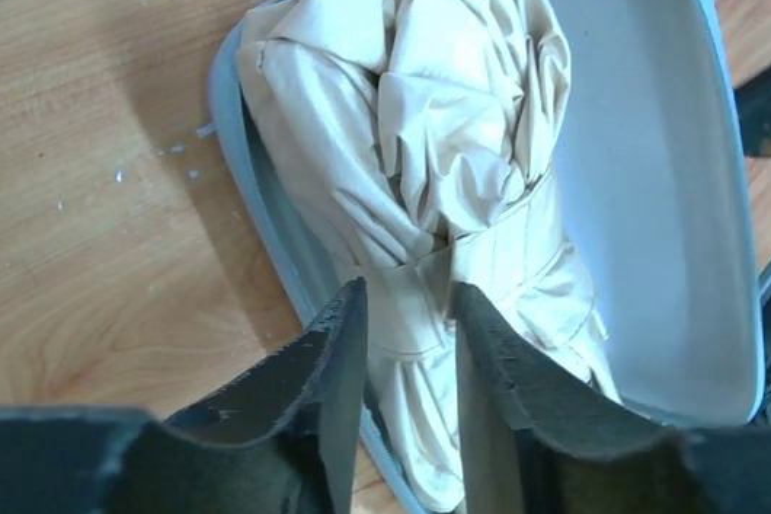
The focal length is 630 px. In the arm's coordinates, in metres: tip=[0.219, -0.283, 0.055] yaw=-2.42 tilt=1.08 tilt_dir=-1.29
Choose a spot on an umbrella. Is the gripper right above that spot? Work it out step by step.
Umbrella: at (403, 64)
Spot straight below the gripper: (411, 296)
Gap right in the picture ≈ -0.014 m
Gap up in the picture ≈ 0.049 m
Picture right, in the arm's axes = (cos(yaw), sin(yaw)) = (cos(-2.42), sin(-2.42)) = (-0.751, -0.661)
Picture up, in the arm's axes = (-sin(yaw), cos(yaw)) = (0.661, -0.751)
Move = gap right × picture right + gap up × picture up = -0.014 × (-0.751, -0.661) + 0.049 × (0.661, -0.751) = (0.043, -0.028) m
Target = tip + move = (0.219, -0.283) + (0.043, -0.028) = (0.262, -0.311) m
Distance to move = √(0.043² + (-0.028)²) = 0.051 m
Lined up (within 0.02 m)? 0.051 ≥ 0.02, so no
